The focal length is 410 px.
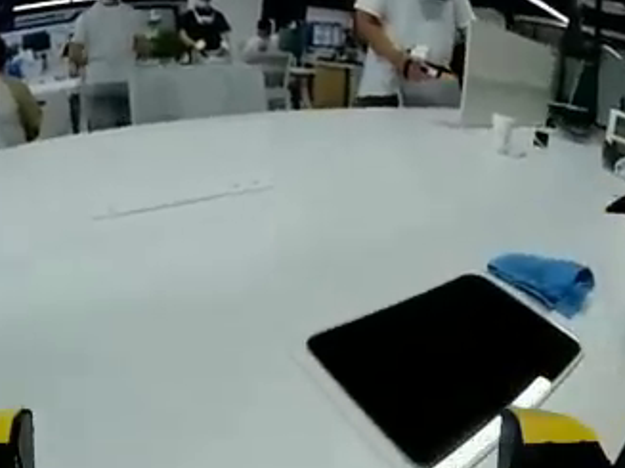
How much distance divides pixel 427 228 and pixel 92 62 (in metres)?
2.262

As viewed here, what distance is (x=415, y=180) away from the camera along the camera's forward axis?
74.0 centimetres

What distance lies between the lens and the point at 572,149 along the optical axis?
4.173 feet

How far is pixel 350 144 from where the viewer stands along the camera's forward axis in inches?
37.55

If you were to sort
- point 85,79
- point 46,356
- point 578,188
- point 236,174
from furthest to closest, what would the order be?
1. point 85,79
2. point 578,188
3. point 236,174
4. point 46,356

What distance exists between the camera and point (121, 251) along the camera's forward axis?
0.448 metres

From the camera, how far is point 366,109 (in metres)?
1.438

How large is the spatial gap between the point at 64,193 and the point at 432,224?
0.607 metres

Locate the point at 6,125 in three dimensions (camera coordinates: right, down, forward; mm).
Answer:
(-1321, -501, 1362)

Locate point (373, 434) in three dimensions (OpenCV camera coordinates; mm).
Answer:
(45, 135, 249)

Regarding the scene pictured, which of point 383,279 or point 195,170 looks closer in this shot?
point 383,279

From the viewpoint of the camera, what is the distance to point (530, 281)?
0.415 metres

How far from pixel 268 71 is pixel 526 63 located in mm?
2114

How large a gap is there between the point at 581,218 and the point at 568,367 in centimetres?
47.5

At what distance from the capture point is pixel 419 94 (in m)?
1.637

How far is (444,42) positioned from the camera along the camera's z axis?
5.158 ft

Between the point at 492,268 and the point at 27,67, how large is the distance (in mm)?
5400

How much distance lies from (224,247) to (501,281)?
33.1cm

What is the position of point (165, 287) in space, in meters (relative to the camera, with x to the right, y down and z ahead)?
(-0.148, 0.054, 0.388)

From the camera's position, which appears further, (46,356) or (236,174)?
(236,174)

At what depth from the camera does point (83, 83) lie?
2020mm

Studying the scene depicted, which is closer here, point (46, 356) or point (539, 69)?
point (46, 356)

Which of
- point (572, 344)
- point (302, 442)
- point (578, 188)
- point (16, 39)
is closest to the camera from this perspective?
point (302, 442)
